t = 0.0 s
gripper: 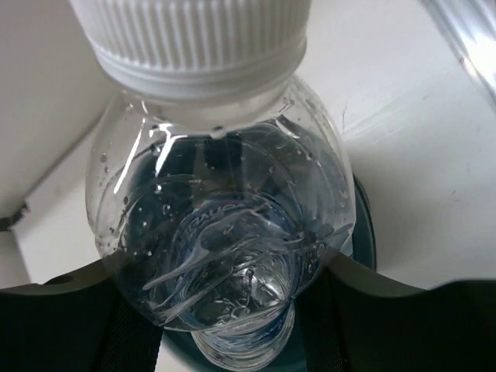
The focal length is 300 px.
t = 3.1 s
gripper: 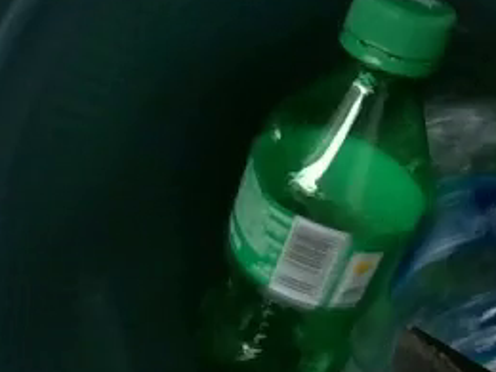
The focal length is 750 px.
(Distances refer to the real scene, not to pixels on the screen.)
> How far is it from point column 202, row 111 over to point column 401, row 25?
Approximately 0.072 metres.
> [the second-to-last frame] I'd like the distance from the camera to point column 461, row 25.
Approximately 0.350 metres.
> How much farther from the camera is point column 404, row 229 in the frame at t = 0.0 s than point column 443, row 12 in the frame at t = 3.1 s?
0.174 metres.
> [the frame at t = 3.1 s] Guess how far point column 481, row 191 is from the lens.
Approximately 0.269 metres.
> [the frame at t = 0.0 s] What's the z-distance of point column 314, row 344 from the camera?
Approximately 0.099 metres.
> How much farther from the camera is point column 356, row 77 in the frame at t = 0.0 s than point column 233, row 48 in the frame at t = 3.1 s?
0.172 metres.
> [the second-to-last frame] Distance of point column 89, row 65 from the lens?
Approximately 0.498 metres.
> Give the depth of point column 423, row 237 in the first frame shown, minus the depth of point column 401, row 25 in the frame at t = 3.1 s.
0.166 metres.
